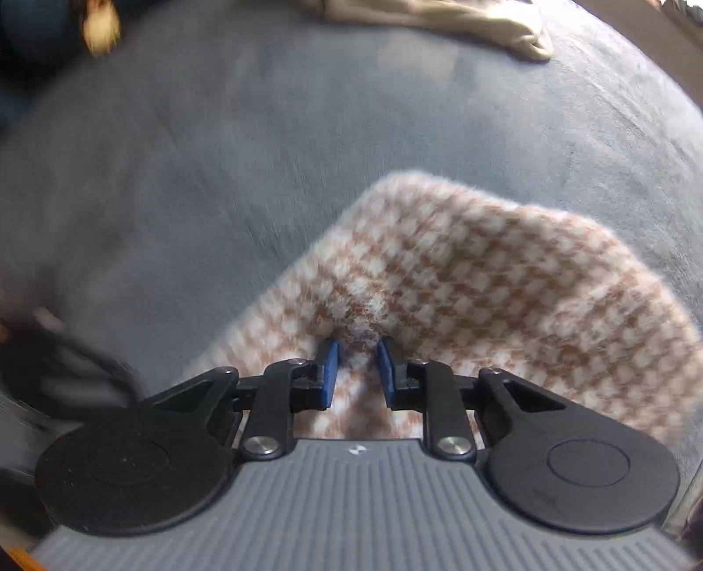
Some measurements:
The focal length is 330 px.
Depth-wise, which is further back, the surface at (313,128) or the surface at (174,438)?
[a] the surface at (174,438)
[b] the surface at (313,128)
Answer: b
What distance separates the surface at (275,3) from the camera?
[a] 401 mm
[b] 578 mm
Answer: a
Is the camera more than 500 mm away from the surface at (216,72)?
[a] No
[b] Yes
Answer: a
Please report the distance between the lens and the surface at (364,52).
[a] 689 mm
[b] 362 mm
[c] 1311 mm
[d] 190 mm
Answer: b
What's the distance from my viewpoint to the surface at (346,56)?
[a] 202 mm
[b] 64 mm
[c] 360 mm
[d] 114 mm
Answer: c
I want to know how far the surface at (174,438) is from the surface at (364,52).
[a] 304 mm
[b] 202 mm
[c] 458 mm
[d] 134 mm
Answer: c
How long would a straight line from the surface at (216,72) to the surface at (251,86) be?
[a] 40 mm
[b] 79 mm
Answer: b
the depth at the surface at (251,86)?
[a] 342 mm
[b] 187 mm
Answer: a
